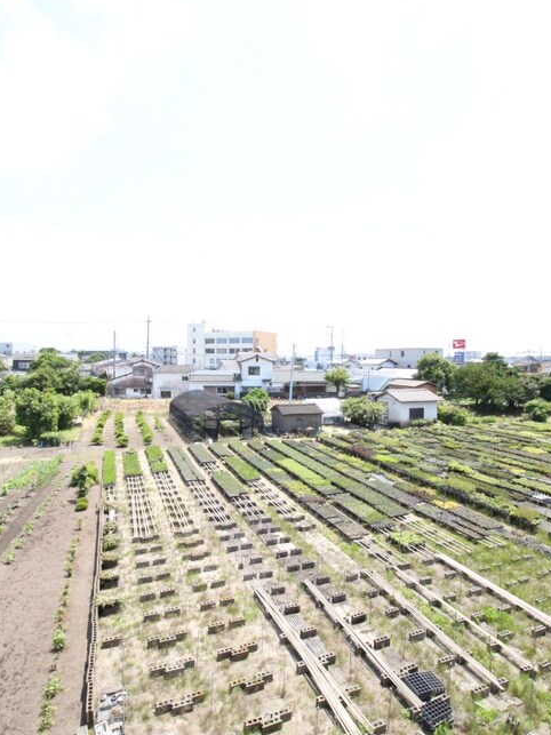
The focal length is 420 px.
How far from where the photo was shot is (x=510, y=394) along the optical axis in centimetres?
4794

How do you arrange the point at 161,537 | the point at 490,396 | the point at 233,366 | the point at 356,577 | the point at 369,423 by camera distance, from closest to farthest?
the point at 356,577
the point at 161,537
the point at 369,423
the point at 490,396
the point at 233,366

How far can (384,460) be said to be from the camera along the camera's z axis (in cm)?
2733

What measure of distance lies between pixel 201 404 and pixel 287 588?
26769 mm

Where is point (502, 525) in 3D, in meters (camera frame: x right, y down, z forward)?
(9.72, 6.79, 18.10)

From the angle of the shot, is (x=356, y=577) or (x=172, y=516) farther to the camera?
(x=172, y=516)

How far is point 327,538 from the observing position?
55.3ft

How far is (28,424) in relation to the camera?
104 ft

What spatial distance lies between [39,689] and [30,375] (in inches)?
1582

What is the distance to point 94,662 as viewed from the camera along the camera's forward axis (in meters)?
10.1

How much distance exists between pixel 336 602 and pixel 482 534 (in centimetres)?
807

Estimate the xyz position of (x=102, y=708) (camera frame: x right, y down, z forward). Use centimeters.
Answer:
(-357, 704, 876)

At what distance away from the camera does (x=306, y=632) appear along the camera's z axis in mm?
10915

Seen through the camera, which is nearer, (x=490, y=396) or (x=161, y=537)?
(x=161, y=537)

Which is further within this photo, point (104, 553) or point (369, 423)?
point (369, 423)

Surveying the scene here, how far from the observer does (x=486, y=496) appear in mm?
21425

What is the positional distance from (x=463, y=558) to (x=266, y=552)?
711 cm

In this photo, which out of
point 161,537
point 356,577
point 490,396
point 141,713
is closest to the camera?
point 141,713

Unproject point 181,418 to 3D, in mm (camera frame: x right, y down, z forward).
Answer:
(-8694, 4808, 39184)

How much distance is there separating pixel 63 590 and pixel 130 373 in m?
50.0

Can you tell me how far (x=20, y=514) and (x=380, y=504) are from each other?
53.6 ft

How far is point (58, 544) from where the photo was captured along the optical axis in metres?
16.3

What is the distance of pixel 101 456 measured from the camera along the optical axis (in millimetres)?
28987
